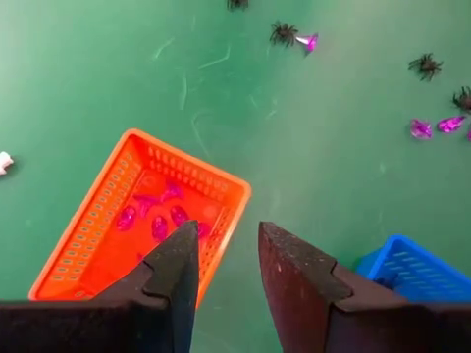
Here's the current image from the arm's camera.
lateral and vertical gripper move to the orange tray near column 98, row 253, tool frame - left by 4.0 inches; down by 4.1 inches
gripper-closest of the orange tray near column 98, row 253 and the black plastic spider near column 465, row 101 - the orange tray
